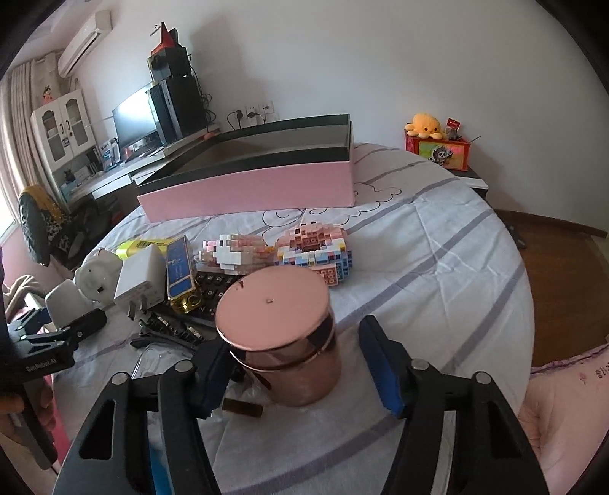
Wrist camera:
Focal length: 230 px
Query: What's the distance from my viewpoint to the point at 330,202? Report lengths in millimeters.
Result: around 218 millimeters
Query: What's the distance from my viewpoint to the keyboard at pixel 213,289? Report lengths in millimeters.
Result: around 148 millimeters
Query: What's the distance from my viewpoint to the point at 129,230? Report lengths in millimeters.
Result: around 279 millimeters
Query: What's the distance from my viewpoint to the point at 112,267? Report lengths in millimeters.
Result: around 167 millimeters
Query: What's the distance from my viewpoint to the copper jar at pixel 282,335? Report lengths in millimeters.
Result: around 75 millimeters
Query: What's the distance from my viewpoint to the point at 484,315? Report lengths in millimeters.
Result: around 104 millimeters
